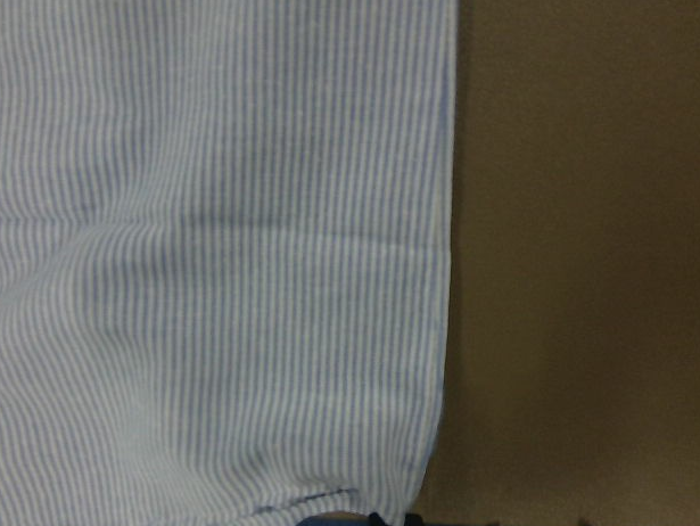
> Estimate how far from the lens the spot at column 55, row 501 is. Reply in plain English.
The depth is 163 mm.
> Find the real distance, not the image one, between the spot at column 55, row 501 and the spot at column 206, row 149. Reply in plain English.
Roughly 119 mm in a straight line.
> depth of the spot at column 190, row 303
Reply in plain English.
About 146 mm from the camera.
